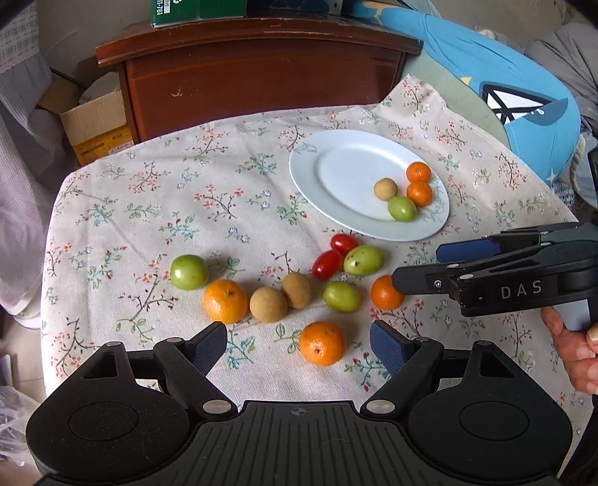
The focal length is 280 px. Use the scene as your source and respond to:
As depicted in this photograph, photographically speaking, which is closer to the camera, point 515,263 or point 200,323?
point 515,263

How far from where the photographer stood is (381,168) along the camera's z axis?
1.138ft

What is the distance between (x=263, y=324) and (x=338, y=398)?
0.080 m

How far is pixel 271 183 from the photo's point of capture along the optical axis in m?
0.307

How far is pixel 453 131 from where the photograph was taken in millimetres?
356

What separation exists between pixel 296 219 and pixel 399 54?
372mm

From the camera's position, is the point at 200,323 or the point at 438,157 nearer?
the point at 200,323

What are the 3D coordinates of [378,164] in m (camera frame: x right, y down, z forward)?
(0.106, -0.127, 0.352)

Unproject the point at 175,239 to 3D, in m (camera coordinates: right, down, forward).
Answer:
(-0.121, -0.018, 0.251)

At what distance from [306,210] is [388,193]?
0.094 metres

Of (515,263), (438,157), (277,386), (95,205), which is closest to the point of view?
(515,263)

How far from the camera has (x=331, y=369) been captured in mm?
196

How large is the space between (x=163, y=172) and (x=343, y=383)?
0.992 feet

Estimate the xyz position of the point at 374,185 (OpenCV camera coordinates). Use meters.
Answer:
(0.090, -0.088, 0.324)

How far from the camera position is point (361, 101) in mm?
431

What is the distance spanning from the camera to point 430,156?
0.388 meters

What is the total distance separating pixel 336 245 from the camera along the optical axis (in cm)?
25.3

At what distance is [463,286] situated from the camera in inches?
4.44

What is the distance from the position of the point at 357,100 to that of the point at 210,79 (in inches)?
10.07

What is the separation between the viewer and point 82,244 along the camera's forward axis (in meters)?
0.228

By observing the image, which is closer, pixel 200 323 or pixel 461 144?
pixel 200 323

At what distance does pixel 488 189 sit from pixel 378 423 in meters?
0.422

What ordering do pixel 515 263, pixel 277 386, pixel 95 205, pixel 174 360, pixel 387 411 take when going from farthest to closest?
pixel 95 205, pixel 277 386, pixel 515 263, pixel 174 360, pixel 387 411
